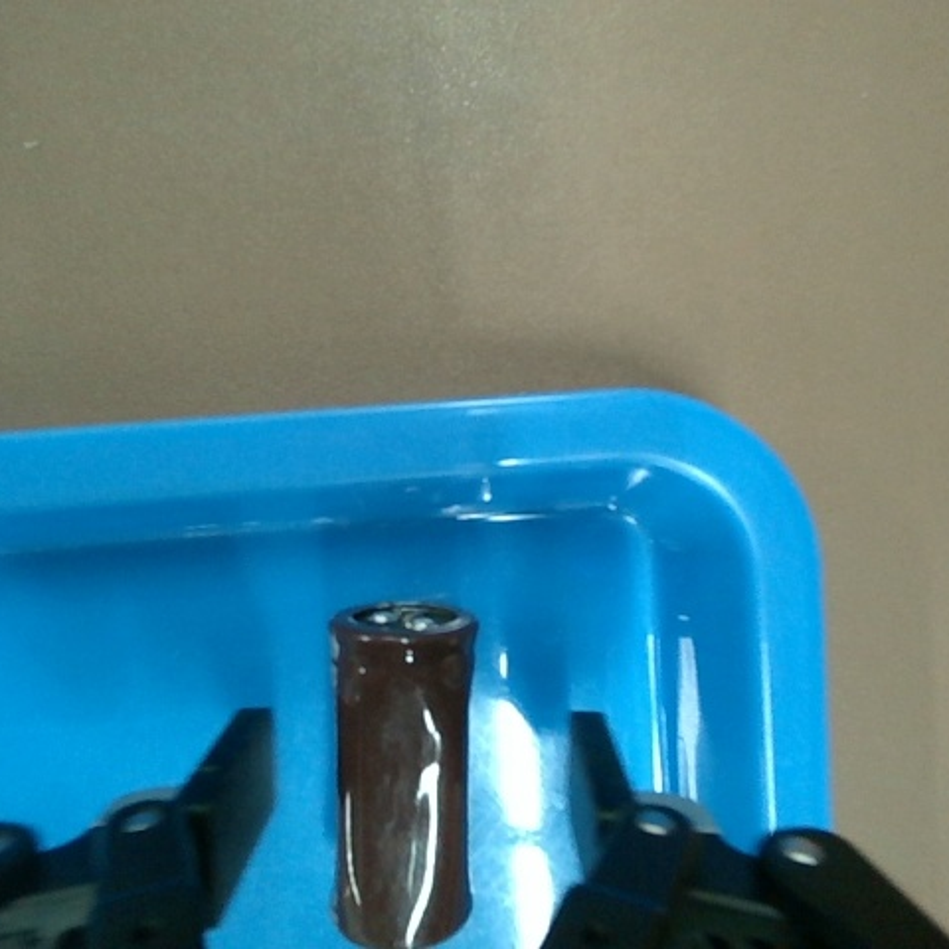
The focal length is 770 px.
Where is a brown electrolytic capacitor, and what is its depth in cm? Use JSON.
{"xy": [402, 653], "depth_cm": 14.1}
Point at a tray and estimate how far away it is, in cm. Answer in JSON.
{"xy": [58, 603], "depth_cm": 16.1}
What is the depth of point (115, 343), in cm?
16.2
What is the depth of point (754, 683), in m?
0.146
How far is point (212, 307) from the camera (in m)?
0.163
